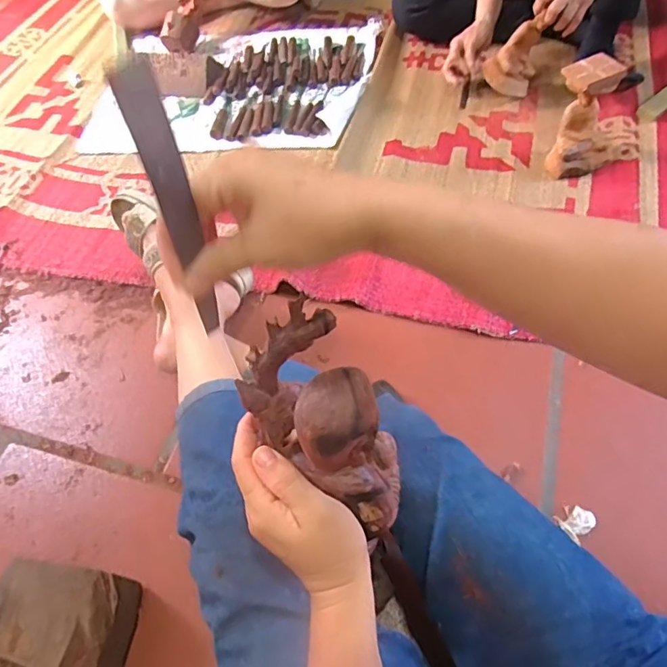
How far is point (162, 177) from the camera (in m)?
0.27
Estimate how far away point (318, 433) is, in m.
0.31
